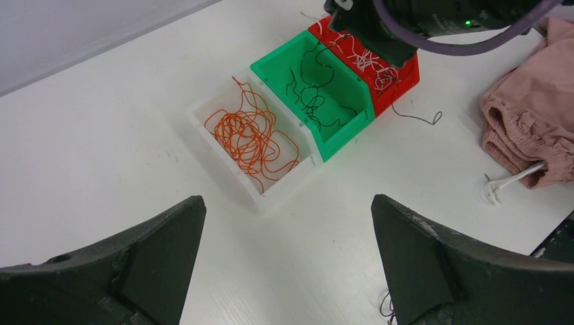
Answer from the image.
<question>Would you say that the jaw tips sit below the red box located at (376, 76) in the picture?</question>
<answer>Yes.</answer>
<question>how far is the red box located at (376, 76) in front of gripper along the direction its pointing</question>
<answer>The red box located at (376, 76) is 34.9 cm ahead.</answer>
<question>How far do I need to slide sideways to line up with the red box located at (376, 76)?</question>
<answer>14.8 cm to the right to line up with the red box located at (376, 76).</answer>
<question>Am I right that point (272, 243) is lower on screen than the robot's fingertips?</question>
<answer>Yes.</answer>
